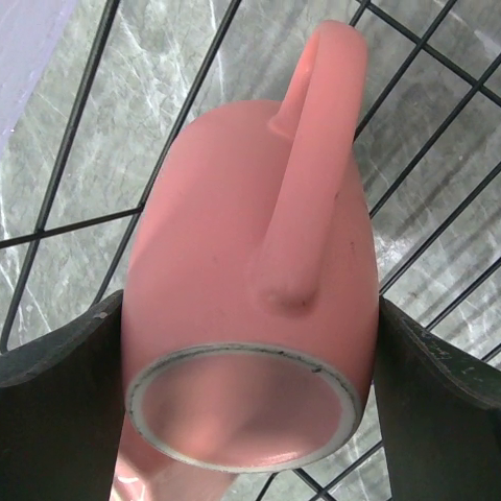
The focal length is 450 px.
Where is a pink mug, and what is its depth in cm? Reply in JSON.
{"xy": [249, 313], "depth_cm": 9.3}
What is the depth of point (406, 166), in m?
0.206
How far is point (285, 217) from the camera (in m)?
0.094
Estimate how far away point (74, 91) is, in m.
0.276
